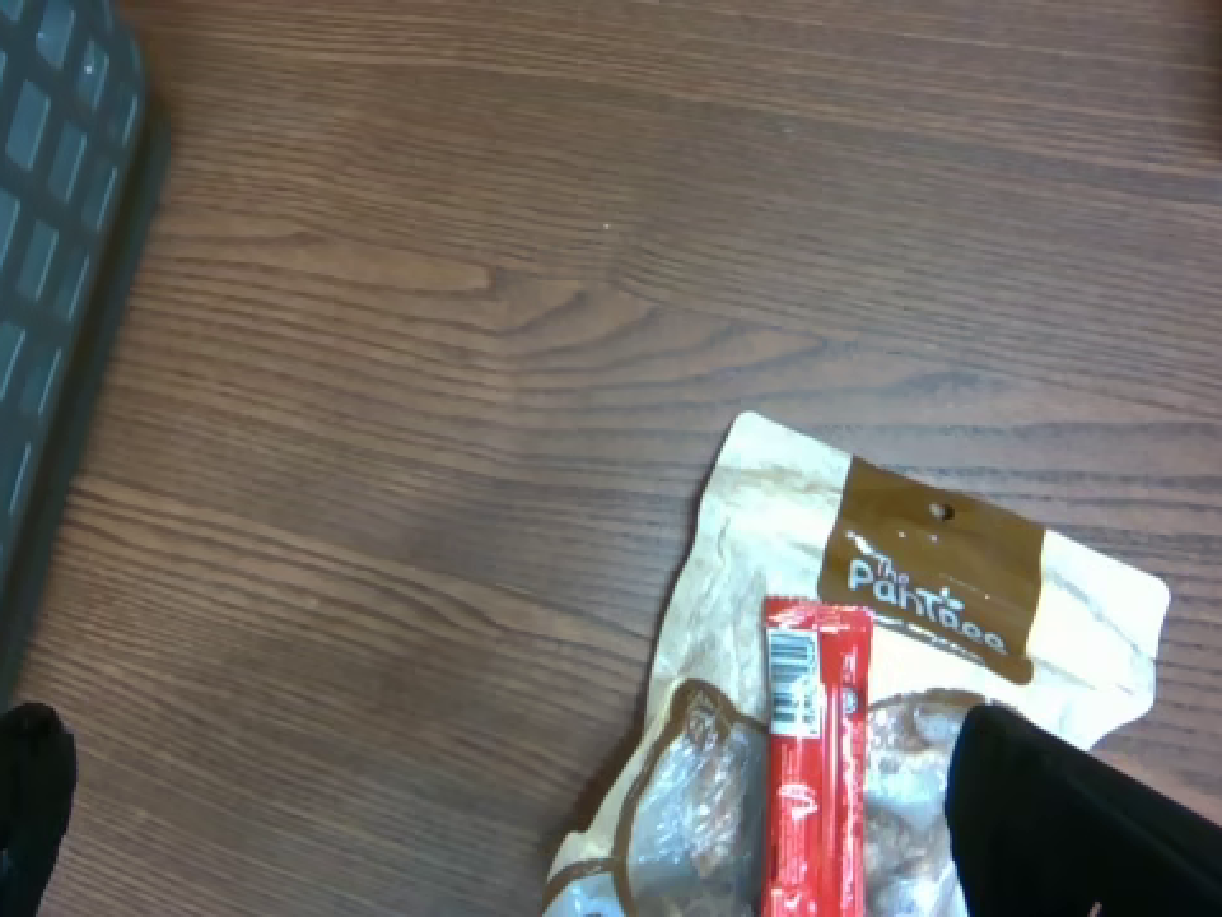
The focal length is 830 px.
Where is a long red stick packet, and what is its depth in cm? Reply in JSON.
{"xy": [815, 632], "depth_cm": 26.4}
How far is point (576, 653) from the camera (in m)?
0.305
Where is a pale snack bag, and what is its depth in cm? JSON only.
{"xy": [1019, 622], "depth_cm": 26.8}
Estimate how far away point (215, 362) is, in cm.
34.7
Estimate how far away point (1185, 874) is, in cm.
6.0
